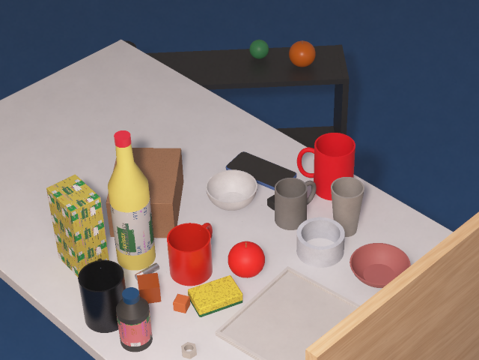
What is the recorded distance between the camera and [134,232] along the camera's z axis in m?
2.035

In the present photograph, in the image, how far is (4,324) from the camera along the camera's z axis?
328.1cm

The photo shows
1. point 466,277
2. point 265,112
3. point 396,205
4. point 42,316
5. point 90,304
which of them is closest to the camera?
point 466,277

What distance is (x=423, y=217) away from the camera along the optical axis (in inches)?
86.47

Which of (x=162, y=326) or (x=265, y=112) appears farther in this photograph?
(x=265, y=112)

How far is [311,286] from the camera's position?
6.724 ft

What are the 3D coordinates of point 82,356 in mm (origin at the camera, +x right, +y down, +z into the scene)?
(-462, 520, 3174)

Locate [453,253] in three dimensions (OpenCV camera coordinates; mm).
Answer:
(304, 105, 1526)

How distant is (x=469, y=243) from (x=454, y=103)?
2.631 m

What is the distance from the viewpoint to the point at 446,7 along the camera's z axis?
4653 millimetres

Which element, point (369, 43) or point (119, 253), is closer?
point (119, 253)

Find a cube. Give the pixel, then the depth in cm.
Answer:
(149, 287), 200.6 cm

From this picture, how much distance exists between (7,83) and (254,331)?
8.517ft

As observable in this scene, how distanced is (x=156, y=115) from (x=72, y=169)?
0.858 ft

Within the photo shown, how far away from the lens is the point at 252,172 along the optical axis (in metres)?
2.309

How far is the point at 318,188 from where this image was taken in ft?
7.364

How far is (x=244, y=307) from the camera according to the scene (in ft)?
6.562

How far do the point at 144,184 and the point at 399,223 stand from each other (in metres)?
0.543
